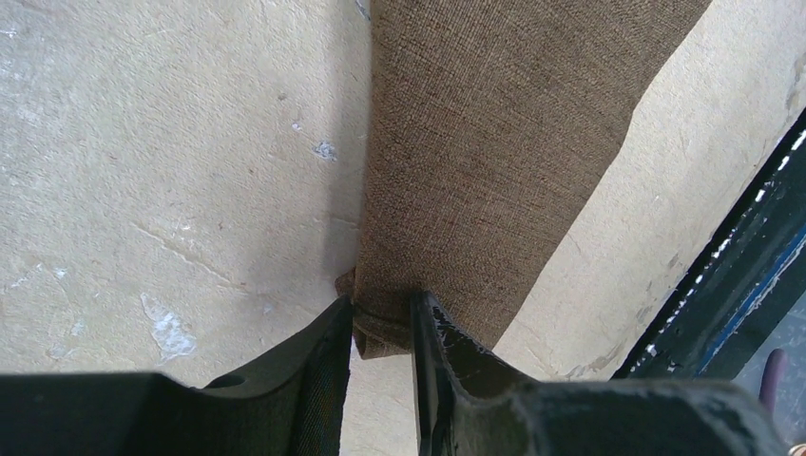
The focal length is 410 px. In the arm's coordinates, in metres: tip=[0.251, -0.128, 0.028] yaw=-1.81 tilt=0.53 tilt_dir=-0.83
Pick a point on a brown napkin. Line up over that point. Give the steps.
Brown napkin: pixel (510, 80)
Where the gripper would land: (387, 300)
Gap right in the picture ≈ 0.034 m
Gap up in the picture ≈ 0.075 m
Picture right, in the arm's axes = (cos(yaw), sin(yaw)) = (cos(-1.81), sin(-1.81)) = (-0.237, -0.972)
Picture up, in the arm's axes = (-sin(yaw), cos(yaw)) = (0.972, -0.237)
Move = gap right * picture right + gap up * picture up = 0.034 * (-0.237, -0.972) + 0.075 * (0.972, -0.237) = (0.065, -0.051) m
Goal = tip + move = (0.251, -0.128) + (0.065, -0.051) = (0.316, -0.179) m
Distance to move = sqrt(0.065^2 + (-0.051)^2) = 0.083 m
Lined up before the move (within 0.02 m)? 0.083 >= 0.02, so no
